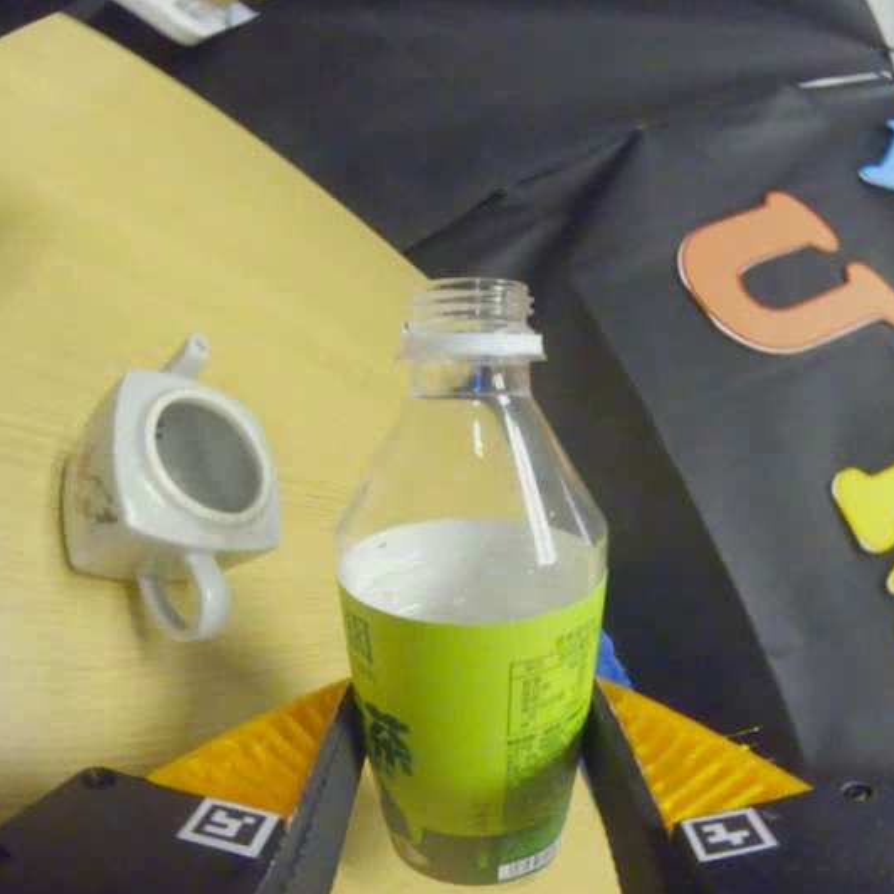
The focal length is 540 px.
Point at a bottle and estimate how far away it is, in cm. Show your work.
Pixel: (469, 526)
Edges: (340, 581), (604, 581)
Size in the image = 604 − 340 = 264 px
Actual size ≈ 5.4 cm
Depth = focal length × actual size / size in the image = 540 × 5.4 / 264 = 11.0 cm
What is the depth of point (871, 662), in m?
0.44
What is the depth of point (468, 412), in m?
0.11
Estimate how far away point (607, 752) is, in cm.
10.4
